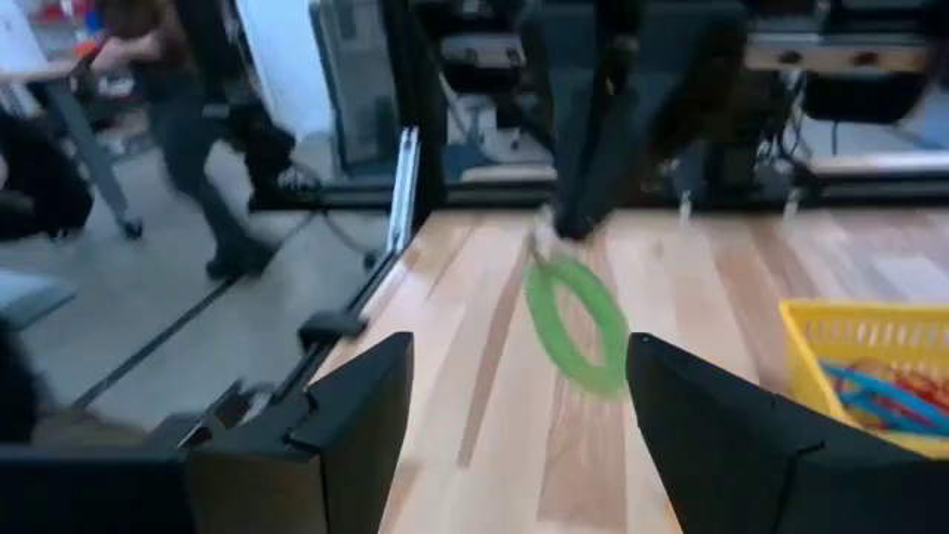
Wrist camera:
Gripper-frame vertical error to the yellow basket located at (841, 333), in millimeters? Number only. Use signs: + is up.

-85

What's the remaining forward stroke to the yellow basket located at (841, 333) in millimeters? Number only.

170

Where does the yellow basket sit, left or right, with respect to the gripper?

right

